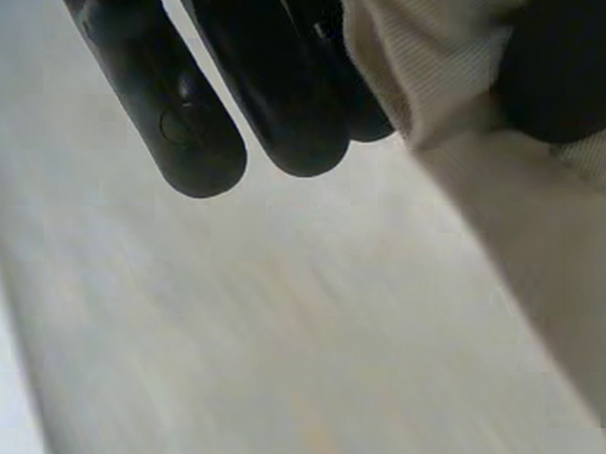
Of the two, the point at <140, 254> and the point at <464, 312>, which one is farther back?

The farther one is the point at <140, 254>.

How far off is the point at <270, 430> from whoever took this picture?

That's 59.2 centimeters.

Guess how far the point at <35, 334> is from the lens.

About 72.7 centimeters.

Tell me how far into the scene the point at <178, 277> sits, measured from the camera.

Around 69.4 centimeters.

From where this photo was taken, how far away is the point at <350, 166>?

The depth is 67.3 centimeters.

